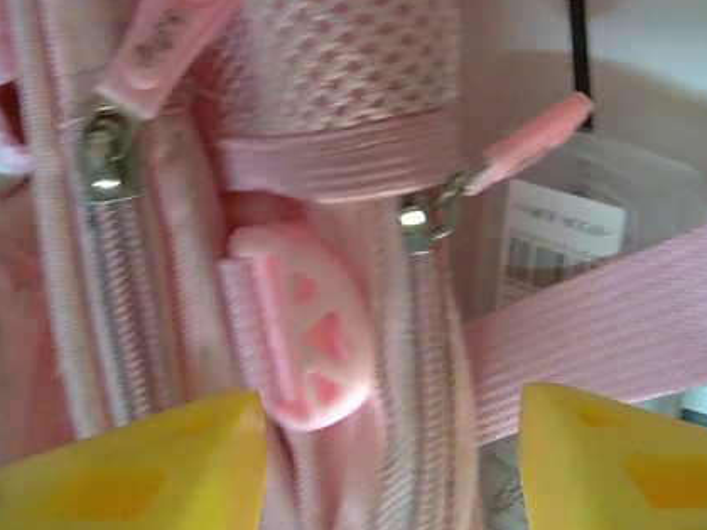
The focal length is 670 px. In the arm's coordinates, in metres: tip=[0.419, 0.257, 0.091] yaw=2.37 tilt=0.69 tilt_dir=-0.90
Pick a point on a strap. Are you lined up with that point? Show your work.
Strap: at (677, 289)
Going straight down, the gripper lands at: (518, 306)
Error right in the picture: about 0.024 m
Error up in the picture: about 0.010 m
Picture right, in the arm's axes = (cos(yaw), sin(yaw)) = (cos(2.37), sin(2.37)) = (-0.717, 0.697)
Picture up, in the arm's axes = (-sin(yaw), cos(yaw)) = (-0.697, -0.717)
Move = error right * picture right + error up * picture up = 0.024 * (-0.717, 0.697) + 0.010 * (-0.697, -0.717) = (-0.024, 0.010) m
Goal = tip + move = (0.419, 0.257) + (-0.024, 0.010) = (0.395, 0.267) m
Length of the move = sqrt((-0.024)^2 + 0.010^2) = 0.026 m
Lined up (within 0.02 m)? 0.026 >= 0.02, so no
